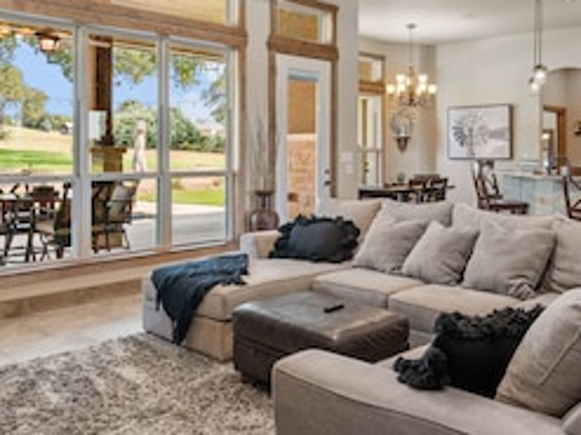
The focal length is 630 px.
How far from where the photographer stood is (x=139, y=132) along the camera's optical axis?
19.0 feet

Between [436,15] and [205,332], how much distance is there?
6.10 m

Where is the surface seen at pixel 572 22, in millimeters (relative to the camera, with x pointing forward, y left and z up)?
(8481, -4096, 2829)

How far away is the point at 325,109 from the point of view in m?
7.07

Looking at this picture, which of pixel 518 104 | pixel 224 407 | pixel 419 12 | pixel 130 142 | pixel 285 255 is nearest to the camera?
pixel 224 407

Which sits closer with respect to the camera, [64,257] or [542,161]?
[64,257]

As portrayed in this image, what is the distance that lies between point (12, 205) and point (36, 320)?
0.94 metres

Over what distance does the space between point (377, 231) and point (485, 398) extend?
2.58 metres

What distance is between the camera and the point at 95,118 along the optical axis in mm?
5523

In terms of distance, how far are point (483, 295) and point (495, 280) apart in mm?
110

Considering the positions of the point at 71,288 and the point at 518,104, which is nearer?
the point at 71,288

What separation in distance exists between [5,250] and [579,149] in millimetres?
8600

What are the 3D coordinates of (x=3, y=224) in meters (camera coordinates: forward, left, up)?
(5.15, 2.17, -0.02)

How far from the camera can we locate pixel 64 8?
5.08m

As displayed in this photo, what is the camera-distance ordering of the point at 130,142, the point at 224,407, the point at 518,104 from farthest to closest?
the point at 518,104 → the point at 130,142 → the point at 224,407

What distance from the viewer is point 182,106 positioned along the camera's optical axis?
19.7ft

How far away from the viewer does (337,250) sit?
4.55 m

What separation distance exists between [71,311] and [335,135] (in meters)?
3.35

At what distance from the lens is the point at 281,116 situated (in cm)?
656

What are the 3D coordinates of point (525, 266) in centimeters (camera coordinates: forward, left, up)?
(349, -134, -27)

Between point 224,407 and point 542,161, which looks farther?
point 542,161

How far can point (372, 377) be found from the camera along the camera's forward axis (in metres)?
1.94

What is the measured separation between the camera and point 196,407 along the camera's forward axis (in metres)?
3.22
